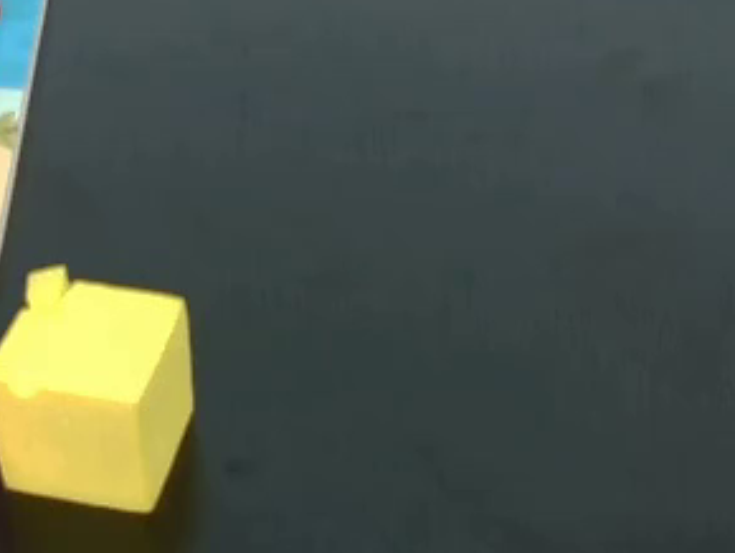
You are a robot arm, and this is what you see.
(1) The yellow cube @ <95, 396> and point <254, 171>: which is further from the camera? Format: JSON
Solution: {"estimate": "point <254, 171>"}
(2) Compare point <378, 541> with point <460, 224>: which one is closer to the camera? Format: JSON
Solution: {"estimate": "point <378, 541>"}
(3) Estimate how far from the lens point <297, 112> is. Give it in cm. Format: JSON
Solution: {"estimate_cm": 47.7}
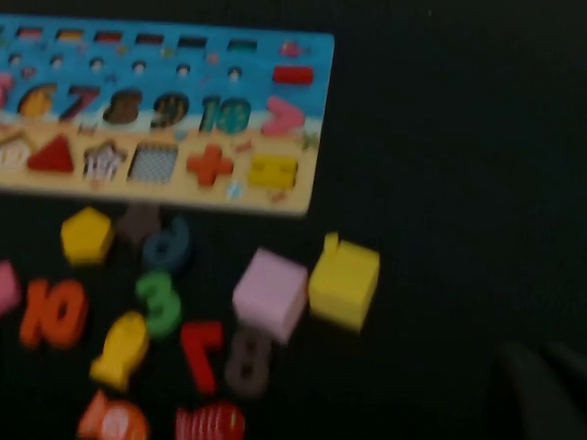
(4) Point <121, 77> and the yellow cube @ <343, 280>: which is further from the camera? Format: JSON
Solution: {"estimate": "point <121, 77>"}
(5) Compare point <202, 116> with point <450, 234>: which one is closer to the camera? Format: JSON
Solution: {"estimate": "point <450, 234>"}
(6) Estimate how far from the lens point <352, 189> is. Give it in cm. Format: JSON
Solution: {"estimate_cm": 46.6}
